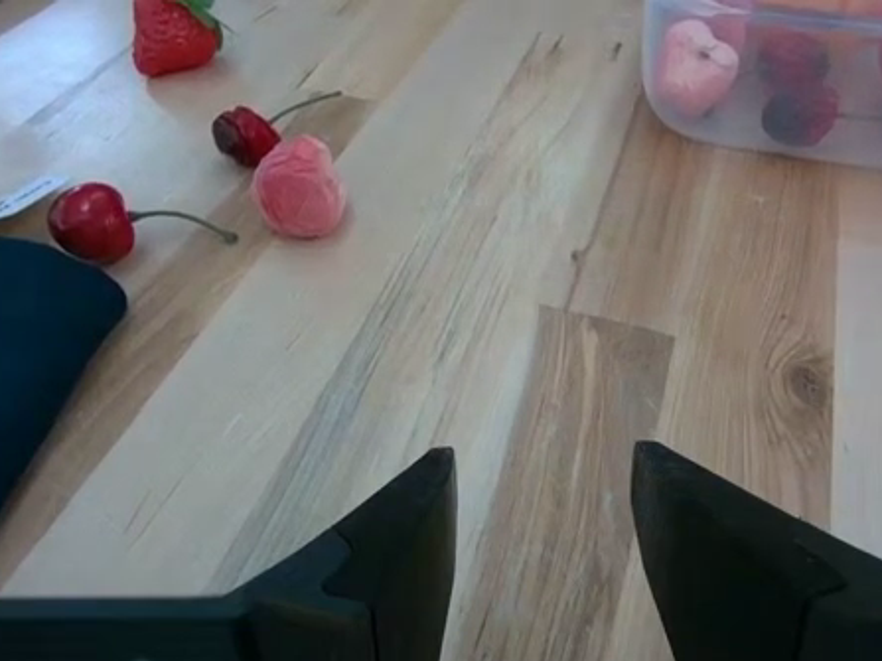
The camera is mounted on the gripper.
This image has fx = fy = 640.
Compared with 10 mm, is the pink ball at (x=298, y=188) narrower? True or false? False
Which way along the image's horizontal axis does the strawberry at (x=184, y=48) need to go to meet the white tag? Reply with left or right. Left
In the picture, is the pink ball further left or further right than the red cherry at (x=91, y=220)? Right
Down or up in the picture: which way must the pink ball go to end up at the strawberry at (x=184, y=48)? Up
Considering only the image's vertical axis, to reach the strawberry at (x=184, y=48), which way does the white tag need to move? Up
